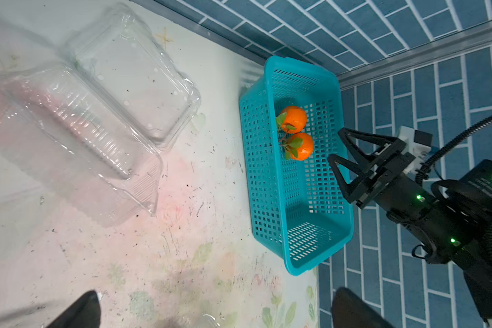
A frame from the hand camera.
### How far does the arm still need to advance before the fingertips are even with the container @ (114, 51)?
30.6 cm

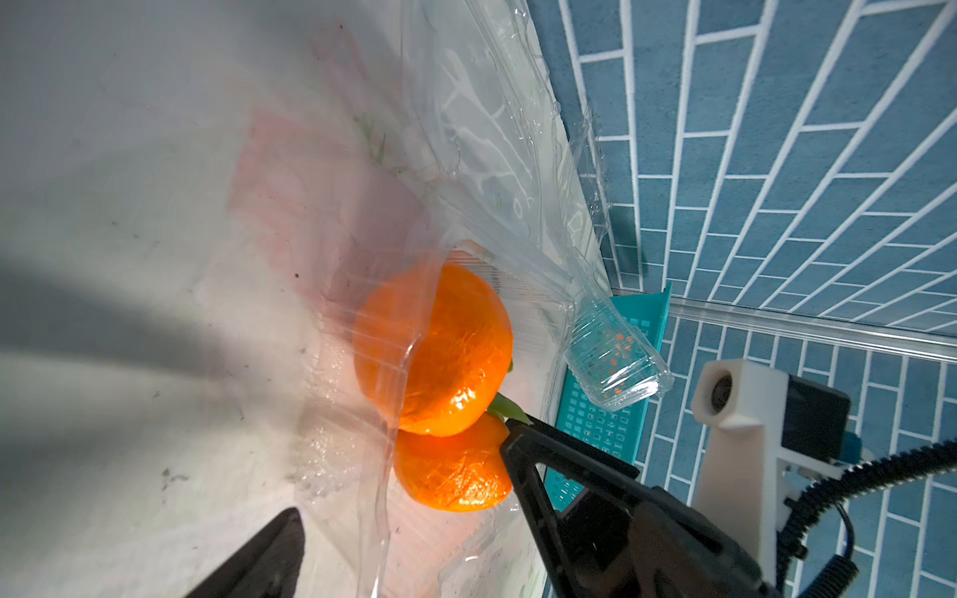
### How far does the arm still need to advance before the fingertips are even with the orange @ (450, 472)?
3.4 cm

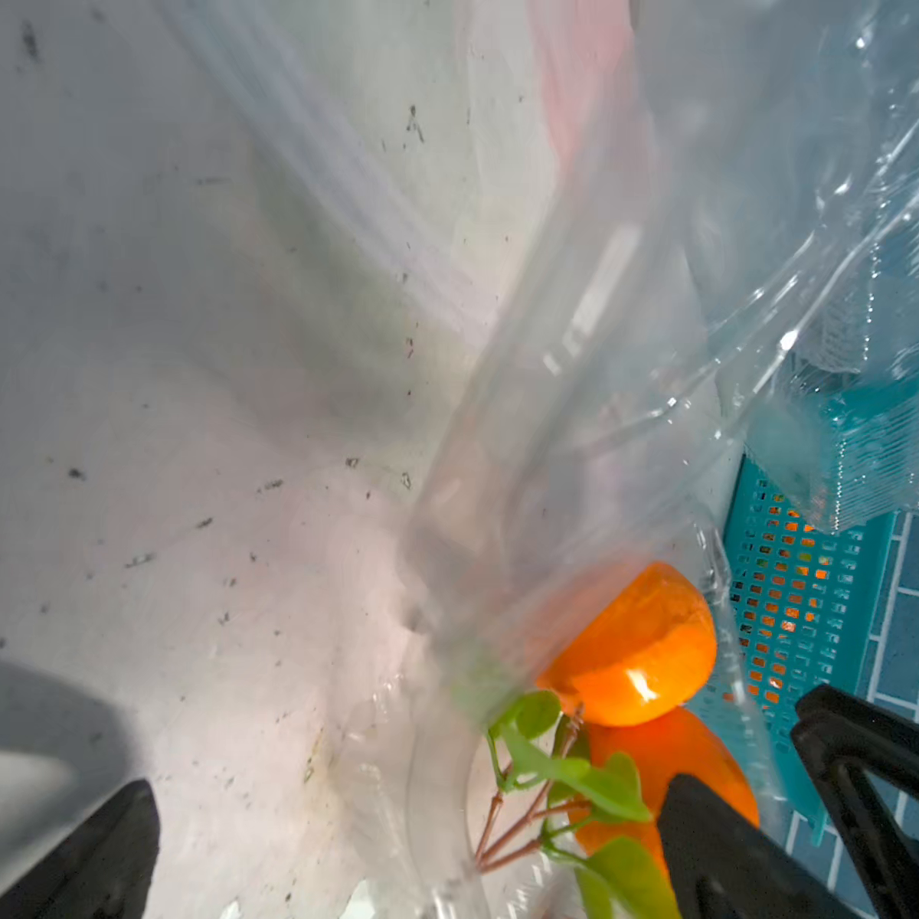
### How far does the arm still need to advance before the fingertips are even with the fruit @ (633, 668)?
5.3 cm

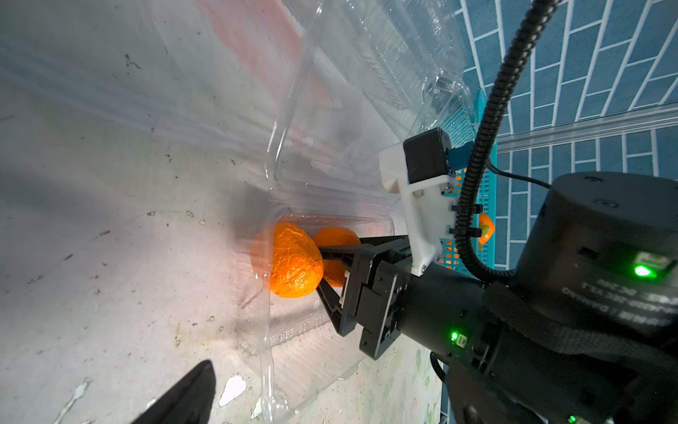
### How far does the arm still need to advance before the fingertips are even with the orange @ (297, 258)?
7.3 cm

